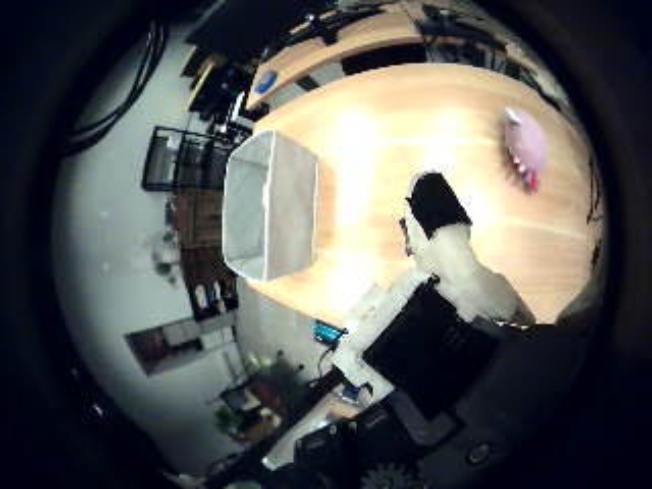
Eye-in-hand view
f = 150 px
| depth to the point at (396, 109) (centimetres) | 27.0 |
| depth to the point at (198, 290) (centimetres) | 180.4 |
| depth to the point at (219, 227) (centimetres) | 193.8 |
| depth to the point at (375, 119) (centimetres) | 30.2 |
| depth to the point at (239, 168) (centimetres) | 41.7 |
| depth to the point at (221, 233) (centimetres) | 197.2 |
